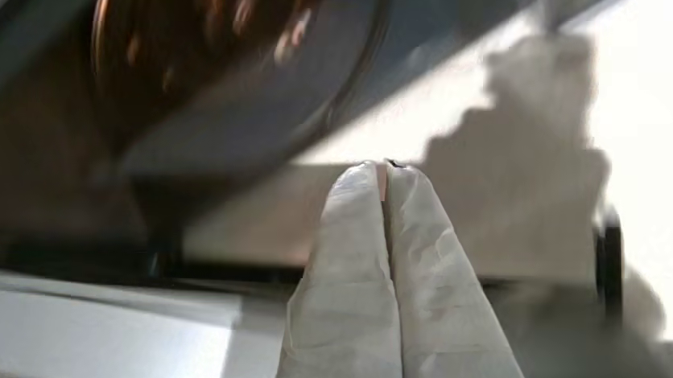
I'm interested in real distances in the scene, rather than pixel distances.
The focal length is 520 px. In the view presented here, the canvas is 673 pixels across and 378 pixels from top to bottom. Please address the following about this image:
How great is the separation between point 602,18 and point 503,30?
0.06 m

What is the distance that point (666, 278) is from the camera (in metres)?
0.33

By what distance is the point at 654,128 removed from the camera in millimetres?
336

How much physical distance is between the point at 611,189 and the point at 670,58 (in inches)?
3.58

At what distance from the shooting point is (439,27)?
1.274 ft

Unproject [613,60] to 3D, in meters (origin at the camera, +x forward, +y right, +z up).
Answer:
(0.349, 0.185, 0.086)

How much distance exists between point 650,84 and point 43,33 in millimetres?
346

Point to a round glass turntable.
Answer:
(232, 39)

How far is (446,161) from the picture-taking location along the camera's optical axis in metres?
0.39

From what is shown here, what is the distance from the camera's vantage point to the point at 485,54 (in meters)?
0.39

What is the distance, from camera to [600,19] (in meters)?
0.35

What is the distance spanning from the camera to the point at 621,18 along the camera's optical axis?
1.148 feet

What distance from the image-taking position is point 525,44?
374 millimetres

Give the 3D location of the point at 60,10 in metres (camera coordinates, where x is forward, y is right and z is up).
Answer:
(0.192, -0.102, 0.066)

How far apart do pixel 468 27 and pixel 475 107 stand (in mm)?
59
